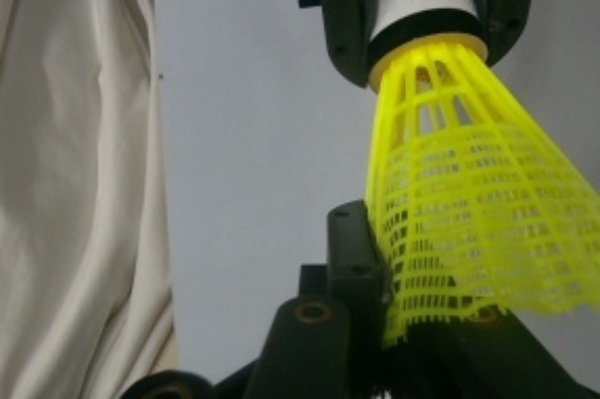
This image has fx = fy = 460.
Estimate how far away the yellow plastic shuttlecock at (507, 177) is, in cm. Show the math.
Real size ≈ 4.0 cm
Edge pixels: (489, 67), (530, 310)
Size in pixels = √((530 − 489)² + (310 − 67)²) = 246 px
Distance = focal length × real size ÷ size in pixels = 460 × 4.0 ÷ 246 = 7.5 cm
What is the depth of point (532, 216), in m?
0.07
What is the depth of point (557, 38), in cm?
17.0
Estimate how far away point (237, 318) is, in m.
0.19
